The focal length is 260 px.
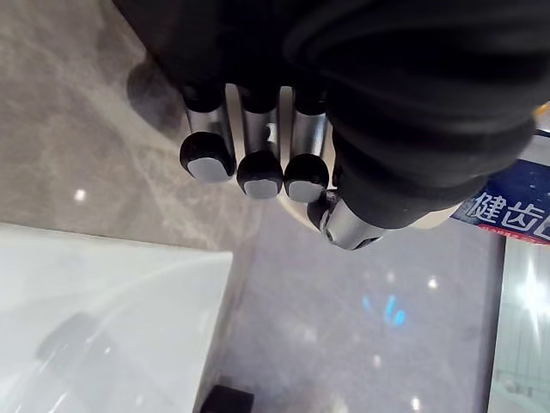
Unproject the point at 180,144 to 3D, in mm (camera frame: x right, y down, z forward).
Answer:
(-52, -35, 131)

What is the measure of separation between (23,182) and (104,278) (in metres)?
0.088

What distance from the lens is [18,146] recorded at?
0.071 meters

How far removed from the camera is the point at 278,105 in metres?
0.108

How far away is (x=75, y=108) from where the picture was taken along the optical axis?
0.260 ft

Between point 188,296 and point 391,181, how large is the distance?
0.176 meters

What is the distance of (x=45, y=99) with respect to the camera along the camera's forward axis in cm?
7.1

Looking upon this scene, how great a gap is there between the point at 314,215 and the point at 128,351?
0.540ft

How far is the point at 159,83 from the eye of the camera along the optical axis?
0.345ft

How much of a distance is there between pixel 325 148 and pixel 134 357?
18.8cm

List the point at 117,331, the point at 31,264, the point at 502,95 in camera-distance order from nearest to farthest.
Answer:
the point at 502,95 < the point at 31,264 < the point at 117,331

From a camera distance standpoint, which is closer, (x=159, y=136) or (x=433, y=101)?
(x=433, y=101)

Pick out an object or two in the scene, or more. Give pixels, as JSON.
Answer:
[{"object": "toothpaste tube", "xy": [508, 215]}]

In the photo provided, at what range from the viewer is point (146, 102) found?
0.339 feet

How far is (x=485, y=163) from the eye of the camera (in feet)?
0.178

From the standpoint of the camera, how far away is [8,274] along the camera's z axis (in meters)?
0.103

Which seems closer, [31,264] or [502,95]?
[502,95]

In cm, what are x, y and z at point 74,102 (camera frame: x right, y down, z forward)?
(-6.3, -3.3, 7.8)
